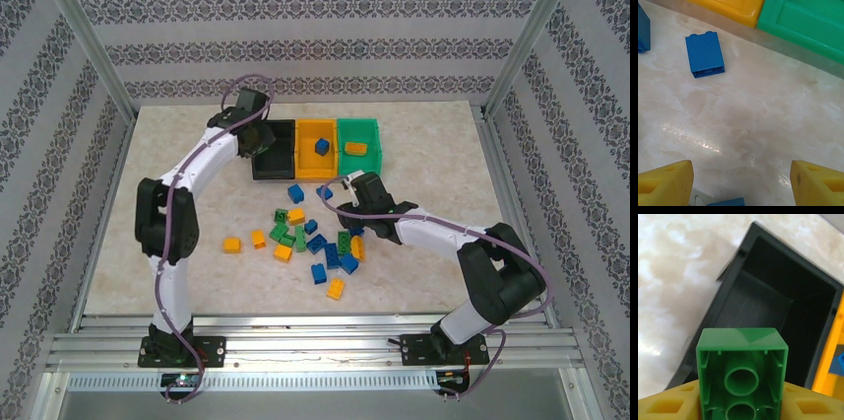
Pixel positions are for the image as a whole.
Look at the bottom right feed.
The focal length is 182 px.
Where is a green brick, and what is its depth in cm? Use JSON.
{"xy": [741, 367], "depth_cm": 7.1}
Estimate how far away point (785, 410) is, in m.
0.07
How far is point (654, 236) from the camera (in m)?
0.21
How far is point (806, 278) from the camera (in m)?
0.20
